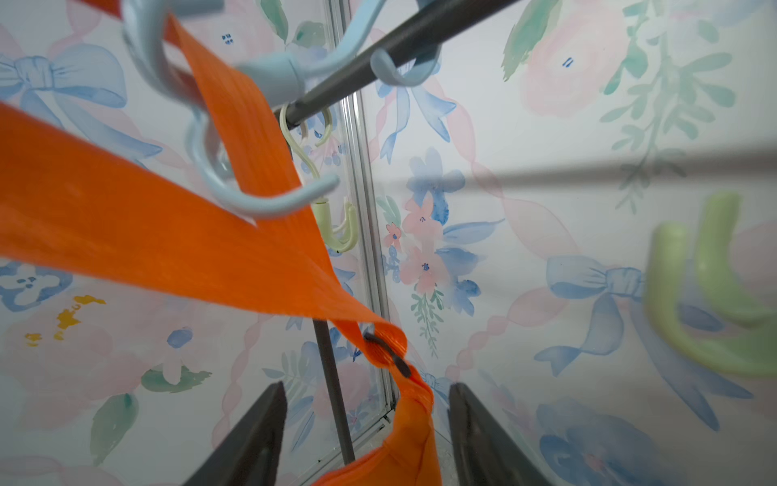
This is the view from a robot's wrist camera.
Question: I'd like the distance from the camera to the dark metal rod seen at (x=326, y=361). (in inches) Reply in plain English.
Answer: The z-distance from the camera to the dark metal rod seen at (x=326, y=361) is 13.2 in.

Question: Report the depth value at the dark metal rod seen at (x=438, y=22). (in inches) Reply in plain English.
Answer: The distance between the lens and the dark metal rod seen at (x=438, y=22) is 4.9 in.

